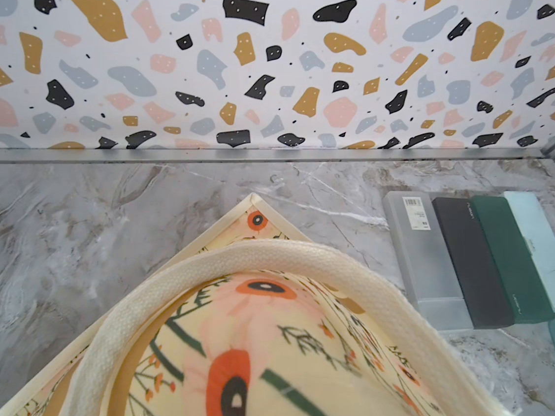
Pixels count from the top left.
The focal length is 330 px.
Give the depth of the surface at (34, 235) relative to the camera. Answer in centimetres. 40.5
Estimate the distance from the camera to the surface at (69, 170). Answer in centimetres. 46.1
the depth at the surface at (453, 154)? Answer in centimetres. 67.9
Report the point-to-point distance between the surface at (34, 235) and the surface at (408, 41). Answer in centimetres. 54.4
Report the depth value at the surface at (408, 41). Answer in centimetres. 47.0
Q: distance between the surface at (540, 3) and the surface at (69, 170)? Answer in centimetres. 65.8
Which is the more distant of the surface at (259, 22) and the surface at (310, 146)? surface at (310, 146)
